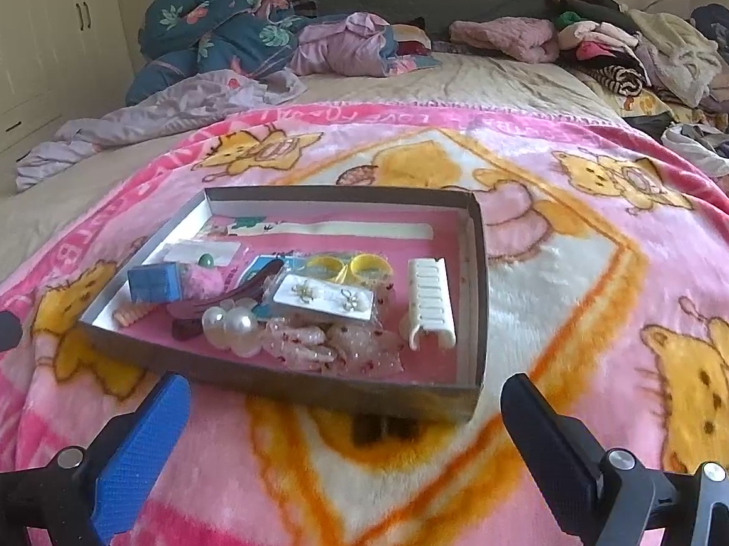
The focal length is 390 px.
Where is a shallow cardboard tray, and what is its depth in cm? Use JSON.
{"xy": [479, 298], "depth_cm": 25.6}
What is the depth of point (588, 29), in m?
1.108
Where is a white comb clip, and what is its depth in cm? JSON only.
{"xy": [431, 301], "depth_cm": 24.3}
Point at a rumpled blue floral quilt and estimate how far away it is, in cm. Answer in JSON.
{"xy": [217, 28], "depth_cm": 115.6}
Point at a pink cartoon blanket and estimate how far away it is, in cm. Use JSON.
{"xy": [569, 298], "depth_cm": 27.7}
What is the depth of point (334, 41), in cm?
118.7
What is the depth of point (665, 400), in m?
0.185
